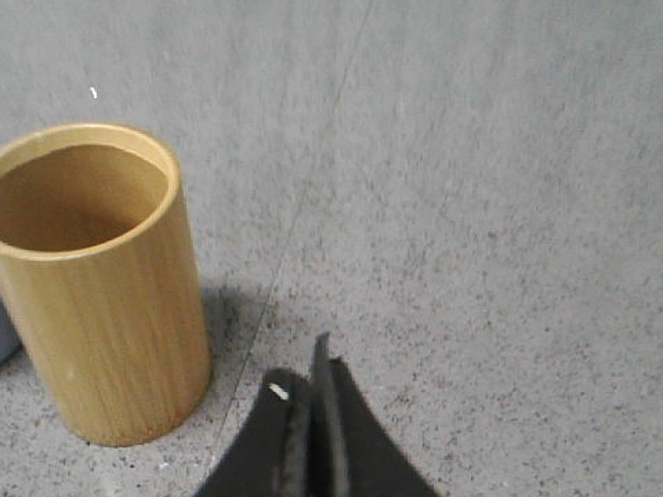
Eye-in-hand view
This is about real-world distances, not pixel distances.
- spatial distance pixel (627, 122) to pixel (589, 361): 23.3 cm
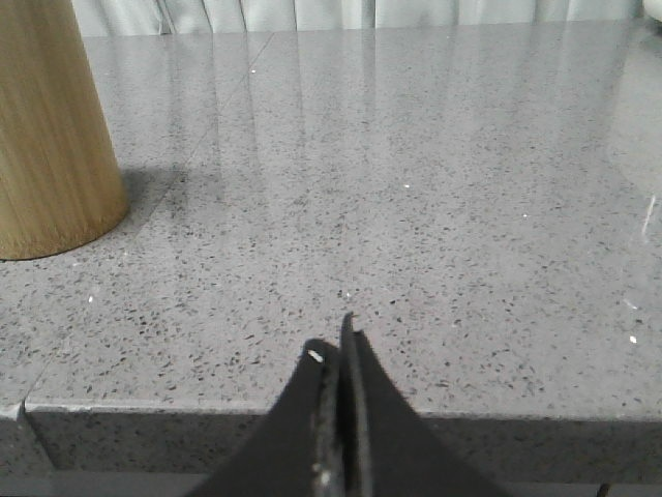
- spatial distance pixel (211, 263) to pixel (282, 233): 4.2 cm
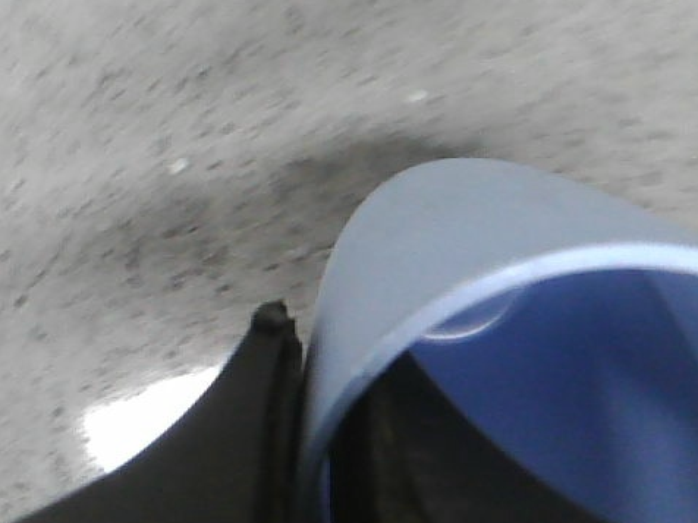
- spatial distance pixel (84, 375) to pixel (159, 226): 4.7 cm
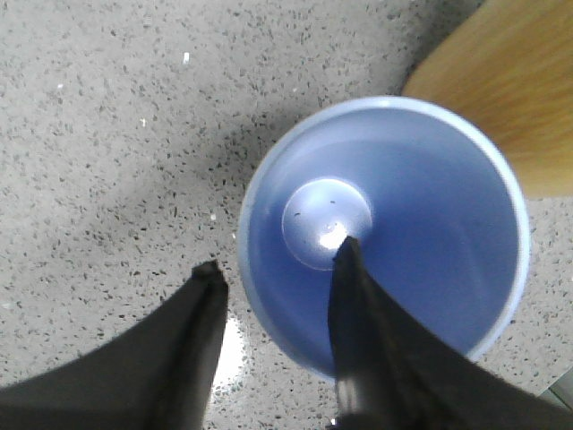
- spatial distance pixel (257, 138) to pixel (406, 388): 16.6 cm
